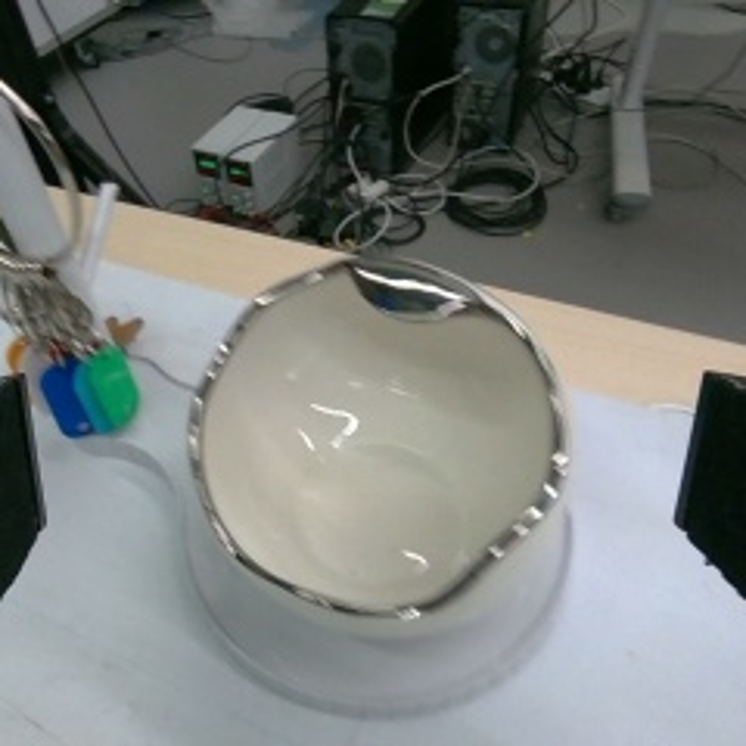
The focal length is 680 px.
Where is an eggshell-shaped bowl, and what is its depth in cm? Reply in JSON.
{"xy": [380, 452], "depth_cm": 28.9}
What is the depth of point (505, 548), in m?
0.195
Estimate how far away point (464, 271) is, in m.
1.359
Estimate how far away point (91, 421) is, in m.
0.316
